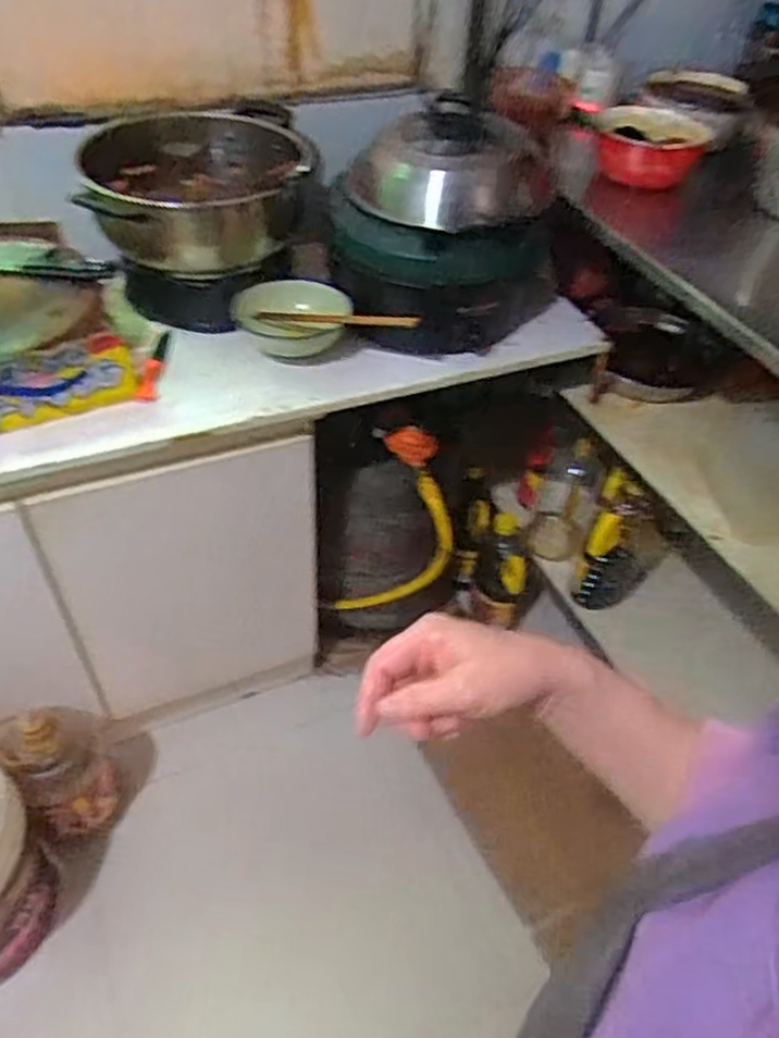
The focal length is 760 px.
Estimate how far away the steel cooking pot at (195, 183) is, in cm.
113.7
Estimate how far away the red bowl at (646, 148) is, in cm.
120.0
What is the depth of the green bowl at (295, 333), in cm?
111.9
